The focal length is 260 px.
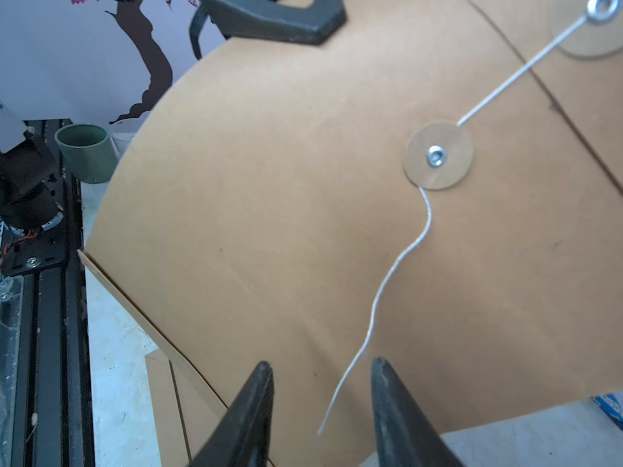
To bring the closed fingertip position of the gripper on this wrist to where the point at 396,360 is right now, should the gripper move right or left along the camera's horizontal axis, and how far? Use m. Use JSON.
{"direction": "right", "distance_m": 0.037}

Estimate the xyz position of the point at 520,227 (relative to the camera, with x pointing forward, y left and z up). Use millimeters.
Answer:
(94, -77, 2)

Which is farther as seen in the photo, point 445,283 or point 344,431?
point 344,431

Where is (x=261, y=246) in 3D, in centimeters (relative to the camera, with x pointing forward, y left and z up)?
(13.6, 2.6, -0.6)

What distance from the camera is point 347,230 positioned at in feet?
0.392

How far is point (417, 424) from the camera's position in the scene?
0.065m

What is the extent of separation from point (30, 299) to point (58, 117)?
18.46 inches

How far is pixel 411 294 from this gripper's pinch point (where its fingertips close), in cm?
5.0

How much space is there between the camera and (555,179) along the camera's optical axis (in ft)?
0.281

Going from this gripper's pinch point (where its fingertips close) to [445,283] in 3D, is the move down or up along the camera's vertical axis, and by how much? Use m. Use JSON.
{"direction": "up", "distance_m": 0.028}

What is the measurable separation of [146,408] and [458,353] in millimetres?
389

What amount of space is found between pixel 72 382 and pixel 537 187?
49.8 centimetres

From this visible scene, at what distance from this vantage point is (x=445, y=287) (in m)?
0.109

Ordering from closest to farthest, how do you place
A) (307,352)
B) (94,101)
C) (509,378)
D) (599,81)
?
(599,81)
(509,378)
(307,352)
(94,101)

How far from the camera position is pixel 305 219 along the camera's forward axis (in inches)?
4.92

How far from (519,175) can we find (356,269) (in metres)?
0.071

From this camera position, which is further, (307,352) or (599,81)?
(307,352)

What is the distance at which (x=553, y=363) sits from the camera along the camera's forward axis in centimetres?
9.9

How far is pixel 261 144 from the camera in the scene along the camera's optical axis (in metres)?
0.123

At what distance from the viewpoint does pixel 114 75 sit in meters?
0.629

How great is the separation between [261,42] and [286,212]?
0.242ft

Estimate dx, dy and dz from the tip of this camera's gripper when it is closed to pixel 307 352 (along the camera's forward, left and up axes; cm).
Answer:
(4.4, 0.6, -1.1)

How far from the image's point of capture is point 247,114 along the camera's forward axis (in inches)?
4.85

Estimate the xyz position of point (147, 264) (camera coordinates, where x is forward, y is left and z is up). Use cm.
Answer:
(16.6, 10.1, -1.8)

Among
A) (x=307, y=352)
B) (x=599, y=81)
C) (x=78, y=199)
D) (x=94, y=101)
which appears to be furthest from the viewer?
(x=94, y=101)

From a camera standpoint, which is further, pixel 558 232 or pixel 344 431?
pixel 344 431

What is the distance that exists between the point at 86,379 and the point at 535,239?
487 millimetres
